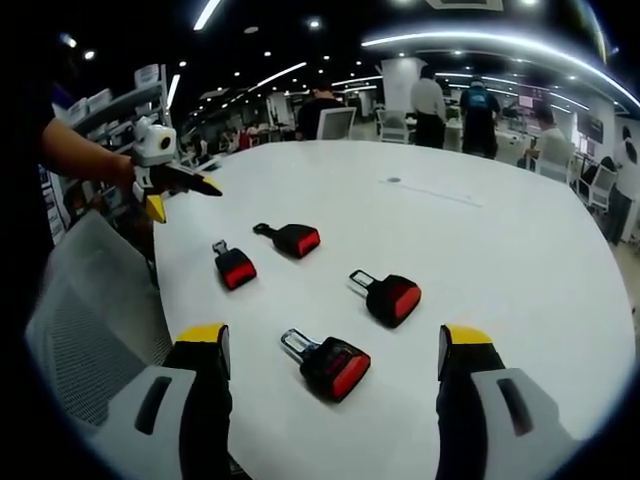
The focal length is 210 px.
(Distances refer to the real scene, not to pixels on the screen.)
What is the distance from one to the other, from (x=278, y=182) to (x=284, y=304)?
0.518 metres

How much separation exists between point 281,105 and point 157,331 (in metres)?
6.487

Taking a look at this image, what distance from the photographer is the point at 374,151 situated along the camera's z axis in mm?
933

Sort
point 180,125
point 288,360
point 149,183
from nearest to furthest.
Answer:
point 288,360, point 149,183, point 180,125

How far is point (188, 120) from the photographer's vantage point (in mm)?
4470

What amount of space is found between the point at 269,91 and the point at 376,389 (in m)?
6.687

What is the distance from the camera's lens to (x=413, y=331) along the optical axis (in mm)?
193

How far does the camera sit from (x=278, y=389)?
0.156 metres

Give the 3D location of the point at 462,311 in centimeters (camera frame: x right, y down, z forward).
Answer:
(15.7, 8.6, 19.8)

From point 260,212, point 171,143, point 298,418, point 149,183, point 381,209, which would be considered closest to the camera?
point 298,418

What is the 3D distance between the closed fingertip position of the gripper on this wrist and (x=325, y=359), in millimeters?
52

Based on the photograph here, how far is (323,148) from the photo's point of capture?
1.111 meters

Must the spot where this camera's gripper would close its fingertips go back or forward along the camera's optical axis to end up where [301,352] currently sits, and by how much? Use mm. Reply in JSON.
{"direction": "forward", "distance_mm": 61}

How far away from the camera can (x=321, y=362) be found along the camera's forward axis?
15.5cm

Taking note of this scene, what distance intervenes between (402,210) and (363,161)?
1.410ft

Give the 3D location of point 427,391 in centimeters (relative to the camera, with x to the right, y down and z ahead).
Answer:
(8.8, 13.6, 13.4)

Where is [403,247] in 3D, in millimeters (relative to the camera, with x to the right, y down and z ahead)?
(119, 16, 317)

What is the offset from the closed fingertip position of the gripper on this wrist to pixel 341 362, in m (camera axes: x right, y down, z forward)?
(0.008, 0.041, 0.027)

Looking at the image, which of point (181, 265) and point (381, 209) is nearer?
point (181, 265)

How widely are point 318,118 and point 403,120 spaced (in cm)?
166.4

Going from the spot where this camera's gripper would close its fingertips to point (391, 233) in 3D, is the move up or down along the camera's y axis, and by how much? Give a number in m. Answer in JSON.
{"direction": "up", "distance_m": 0.068}

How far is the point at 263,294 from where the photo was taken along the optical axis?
0.874 feet

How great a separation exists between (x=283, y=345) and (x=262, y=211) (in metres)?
0.365

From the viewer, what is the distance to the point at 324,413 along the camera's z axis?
0.134m

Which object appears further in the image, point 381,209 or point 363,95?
point 363,95

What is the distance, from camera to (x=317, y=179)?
0.645 meters
